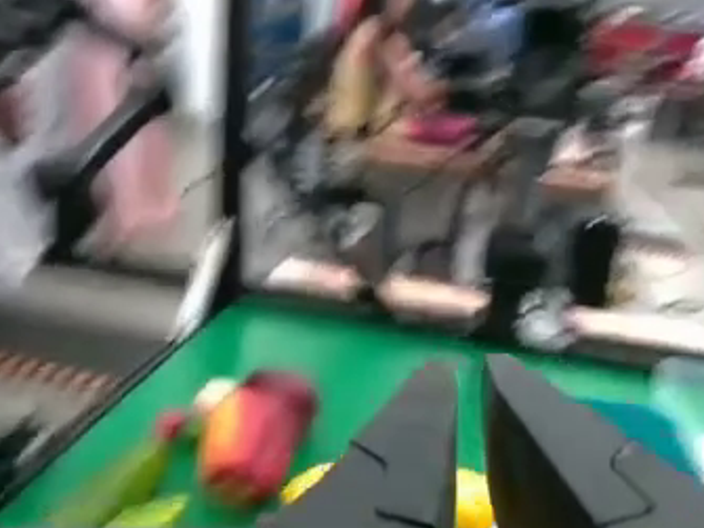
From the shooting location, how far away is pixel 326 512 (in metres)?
0.06

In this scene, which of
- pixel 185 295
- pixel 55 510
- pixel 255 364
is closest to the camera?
pixel 55 510

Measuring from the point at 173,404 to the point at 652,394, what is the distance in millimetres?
555

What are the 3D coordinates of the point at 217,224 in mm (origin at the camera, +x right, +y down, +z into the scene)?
(-175, -52, 904)

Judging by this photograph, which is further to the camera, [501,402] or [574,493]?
[501,402]

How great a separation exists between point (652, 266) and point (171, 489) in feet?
12.58

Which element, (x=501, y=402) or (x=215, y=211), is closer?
(x=501, y=402)

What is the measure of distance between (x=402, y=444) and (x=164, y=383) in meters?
0.71

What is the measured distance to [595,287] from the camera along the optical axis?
8.652 feet

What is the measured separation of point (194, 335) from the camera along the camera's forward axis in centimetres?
86.1

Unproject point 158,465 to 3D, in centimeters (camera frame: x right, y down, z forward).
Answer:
(-15.3, 16.1, 54.6)

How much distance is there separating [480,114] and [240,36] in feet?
1.11

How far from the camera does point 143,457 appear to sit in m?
0.54

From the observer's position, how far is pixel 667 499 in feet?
0.20

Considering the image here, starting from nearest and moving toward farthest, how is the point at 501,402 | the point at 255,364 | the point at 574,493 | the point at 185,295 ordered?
1. the point at 574,493
2. the point at 501,402
3. the point at 255,364
4. the point at 185,295

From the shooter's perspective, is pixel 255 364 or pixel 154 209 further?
pixel 154 209

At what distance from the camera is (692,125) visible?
435.5cm

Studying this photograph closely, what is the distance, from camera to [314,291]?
97.1cm

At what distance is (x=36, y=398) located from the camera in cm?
233.7

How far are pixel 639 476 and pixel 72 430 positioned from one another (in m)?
0.65

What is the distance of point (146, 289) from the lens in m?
0.97

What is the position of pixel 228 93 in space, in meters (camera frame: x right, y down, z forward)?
(-0.151, -0.208, 0.848)

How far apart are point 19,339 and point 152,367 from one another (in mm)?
2269
